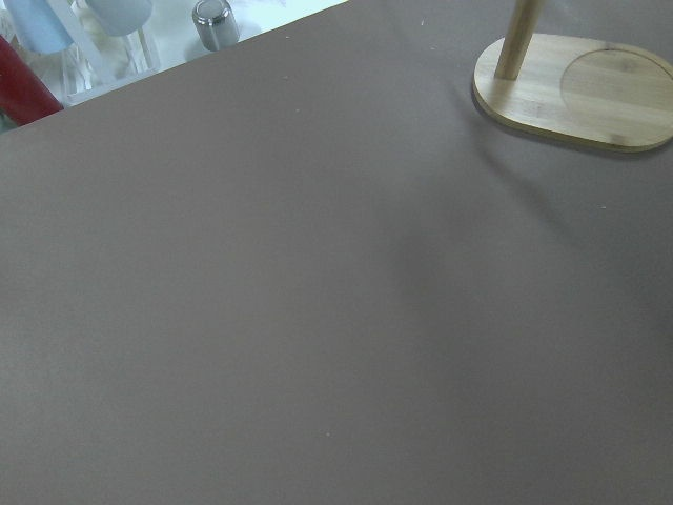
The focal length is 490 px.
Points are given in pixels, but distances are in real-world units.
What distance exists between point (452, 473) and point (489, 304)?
14.5cm

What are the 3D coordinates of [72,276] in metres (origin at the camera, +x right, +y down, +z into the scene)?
(-0.258, 0.020, 0.476)

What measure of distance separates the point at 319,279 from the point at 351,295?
0.03m

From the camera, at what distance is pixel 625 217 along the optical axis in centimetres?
45.9

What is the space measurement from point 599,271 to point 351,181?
0.807ft

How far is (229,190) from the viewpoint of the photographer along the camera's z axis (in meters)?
0.50

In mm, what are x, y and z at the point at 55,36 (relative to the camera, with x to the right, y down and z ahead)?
(-370, -288, 638)

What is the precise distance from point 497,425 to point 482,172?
24.1 centimetres

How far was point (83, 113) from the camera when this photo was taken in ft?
1.83

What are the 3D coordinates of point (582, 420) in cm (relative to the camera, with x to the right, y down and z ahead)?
(19.6, 13.2, 39.2)

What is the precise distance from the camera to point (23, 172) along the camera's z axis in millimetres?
532

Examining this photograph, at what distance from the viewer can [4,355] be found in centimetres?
44.9

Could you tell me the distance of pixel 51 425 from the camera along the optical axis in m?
0.42

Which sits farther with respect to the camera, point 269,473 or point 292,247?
point 292,247

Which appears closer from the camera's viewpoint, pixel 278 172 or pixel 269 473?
pixel 269 473

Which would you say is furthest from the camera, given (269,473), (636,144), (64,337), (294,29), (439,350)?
(294,29)

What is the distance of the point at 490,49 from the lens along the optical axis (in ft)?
1.78

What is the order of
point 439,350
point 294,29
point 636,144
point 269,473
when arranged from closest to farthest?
point 269,473 → point 439,350 → point 636,144 → point 294,29

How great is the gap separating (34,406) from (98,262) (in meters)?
0.14

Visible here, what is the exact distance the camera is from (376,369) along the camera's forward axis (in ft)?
1.38

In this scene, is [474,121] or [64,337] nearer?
[64,337]

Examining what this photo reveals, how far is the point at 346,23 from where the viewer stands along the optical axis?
0.59m

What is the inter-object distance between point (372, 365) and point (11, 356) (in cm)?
33.2
